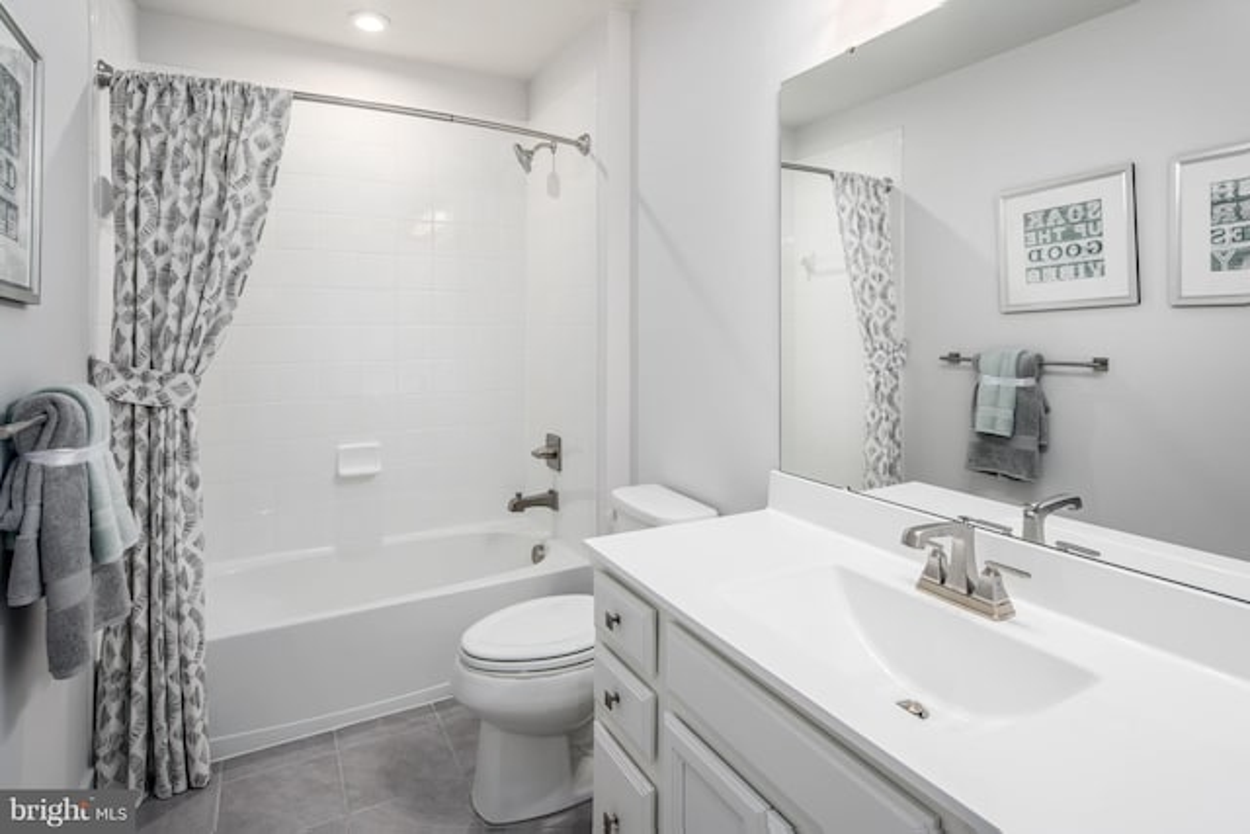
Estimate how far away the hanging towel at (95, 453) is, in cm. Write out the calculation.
Edge pixels: (61, 385), (105, 564)
Physical size ≈ 37.8 cm
Size in pixels = sqrt((105 - 61)^2 + (564 - 385)^2) = 184 px
Focal length ≈ 630 px
Distance from the camera = focal length * physical size / size in pixels = 630 * 37.8 / 184 = 129.4 cm
